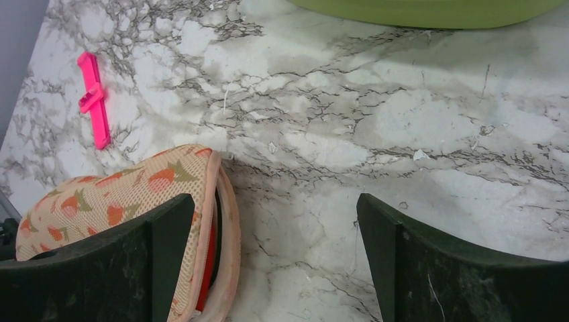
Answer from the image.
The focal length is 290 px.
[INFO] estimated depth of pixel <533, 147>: 17.4 centimeters
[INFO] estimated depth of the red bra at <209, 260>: 21.1 centimeters
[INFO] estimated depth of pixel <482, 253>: 7.4 centimeters
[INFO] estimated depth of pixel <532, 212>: 17.0 centimeters
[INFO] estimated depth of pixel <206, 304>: 21.7 centimeters
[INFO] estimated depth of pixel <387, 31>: 22.7 centimeters
